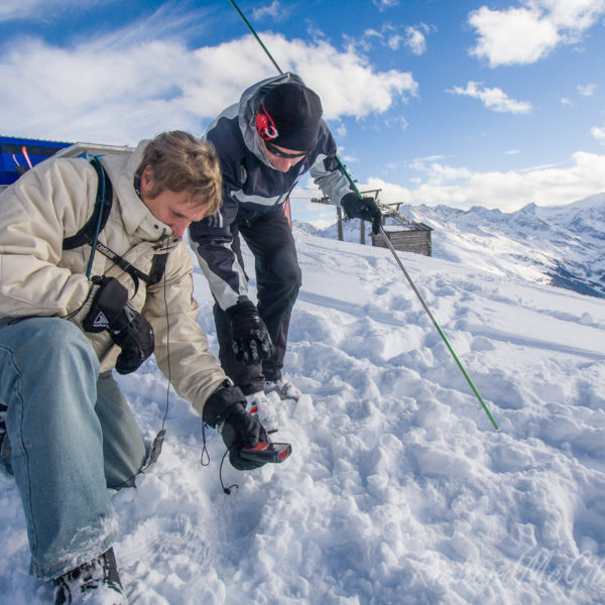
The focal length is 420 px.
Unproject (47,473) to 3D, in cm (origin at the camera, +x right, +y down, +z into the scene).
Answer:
(-79, 53, 129)

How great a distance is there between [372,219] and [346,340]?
3.75 feet

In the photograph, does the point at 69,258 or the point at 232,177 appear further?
the point at 232,177

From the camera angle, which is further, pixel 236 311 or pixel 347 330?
pixel 347 330

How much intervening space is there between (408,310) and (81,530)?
13.0ft

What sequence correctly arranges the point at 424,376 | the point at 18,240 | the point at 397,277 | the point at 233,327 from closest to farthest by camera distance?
the point at 18,240
the point at 233,327
the point at 424,376
the point at 397,277

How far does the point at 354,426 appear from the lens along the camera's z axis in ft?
8.11

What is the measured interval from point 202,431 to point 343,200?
2406 millimetres

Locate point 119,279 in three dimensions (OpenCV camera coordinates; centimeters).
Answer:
(-88, -11, 199)

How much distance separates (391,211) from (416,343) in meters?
26.9

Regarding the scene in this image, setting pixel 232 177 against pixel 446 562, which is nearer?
pixel 446 562

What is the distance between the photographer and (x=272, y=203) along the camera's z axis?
9.73 feet

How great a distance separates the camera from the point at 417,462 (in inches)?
85.4

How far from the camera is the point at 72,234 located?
1.77 meters

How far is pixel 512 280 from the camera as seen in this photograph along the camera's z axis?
21.3 ft

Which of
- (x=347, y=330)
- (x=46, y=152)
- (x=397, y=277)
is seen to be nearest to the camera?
(x=347, y=330)

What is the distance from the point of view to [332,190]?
3863mm

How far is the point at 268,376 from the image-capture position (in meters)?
2.95

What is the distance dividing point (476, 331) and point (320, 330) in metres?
1.58

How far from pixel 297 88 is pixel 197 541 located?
7.86ft

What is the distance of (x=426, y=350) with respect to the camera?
354cm

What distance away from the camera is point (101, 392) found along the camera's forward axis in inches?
83.0

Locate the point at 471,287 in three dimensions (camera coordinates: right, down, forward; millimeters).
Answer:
(2366, -205, 5820)
